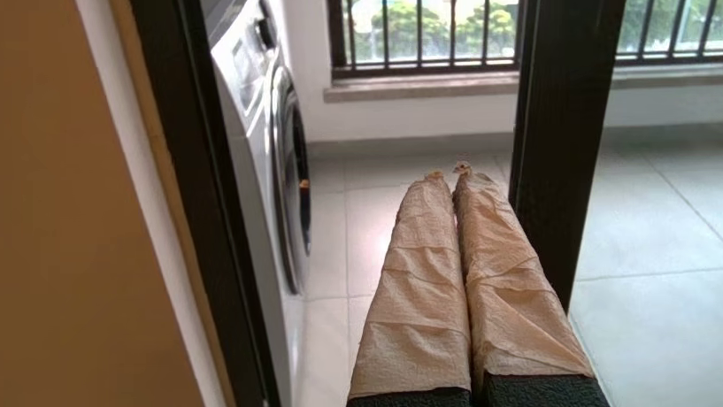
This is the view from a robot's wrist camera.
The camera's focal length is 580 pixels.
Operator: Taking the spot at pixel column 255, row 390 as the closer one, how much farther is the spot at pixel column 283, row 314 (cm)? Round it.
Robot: 38
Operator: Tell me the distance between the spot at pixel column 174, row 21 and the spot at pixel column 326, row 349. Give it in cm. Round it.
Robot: 116
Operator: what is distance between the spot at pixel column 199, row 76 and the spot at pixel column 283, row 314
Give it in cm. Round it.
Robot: 68
